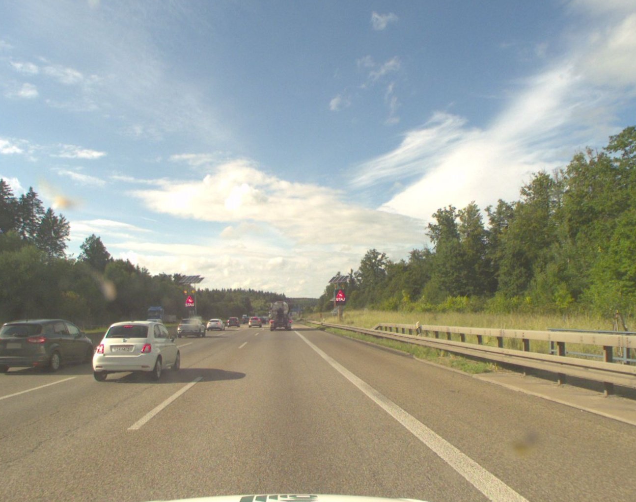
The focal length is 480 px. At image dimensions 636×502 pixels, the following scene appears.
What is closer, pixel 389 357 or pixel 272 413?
pixel 272 413

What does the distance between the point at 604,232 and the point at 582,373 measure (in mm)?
61419

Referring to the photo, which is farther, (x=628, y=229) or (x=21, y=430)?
(x=628, y=229)

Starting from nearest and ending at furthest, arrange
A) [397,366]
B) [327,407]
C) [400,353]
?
[327,407], [397,366], [400,353]

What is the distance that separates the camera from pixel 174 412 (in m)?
7.52

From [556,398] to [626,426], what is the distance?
6.36 ft

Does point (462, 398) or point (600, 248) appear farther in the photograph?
point (600, 248)

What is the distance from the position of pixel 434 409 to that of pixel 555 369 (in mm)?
2908

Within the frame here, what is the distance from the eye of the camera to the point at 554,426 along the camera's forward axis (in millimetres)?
6550

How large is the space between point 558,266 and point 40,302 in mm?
70059

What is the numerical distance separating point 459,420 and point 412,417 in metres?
0.69

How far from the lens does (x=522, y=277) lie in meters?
78.8

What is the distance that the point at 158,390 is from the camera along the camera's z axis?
32.9ft

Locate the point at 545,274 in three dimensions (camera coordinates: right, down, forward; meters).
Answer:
(31.42, 3.63, 70.35)

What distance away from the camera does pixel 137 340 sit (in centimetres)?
1050

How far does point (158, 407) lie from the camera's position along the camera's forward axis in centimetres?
798

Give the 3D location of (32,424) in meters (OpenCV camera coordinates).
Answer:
(-4.34, 2.59, 6.55)

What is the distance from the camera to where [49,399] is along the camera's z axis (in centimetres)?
885

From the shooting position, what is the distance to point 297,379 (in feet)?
39.1

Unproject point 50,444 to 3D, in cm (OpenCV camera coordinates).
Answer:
(-344, 244, 553)

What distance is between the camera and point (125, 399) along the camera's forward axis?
29.4ft

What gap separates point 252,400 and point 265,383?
243cm

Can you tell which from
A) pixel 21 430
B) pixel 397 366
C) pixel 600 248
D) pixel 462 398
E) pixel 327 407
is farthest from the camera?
pixel 600 248
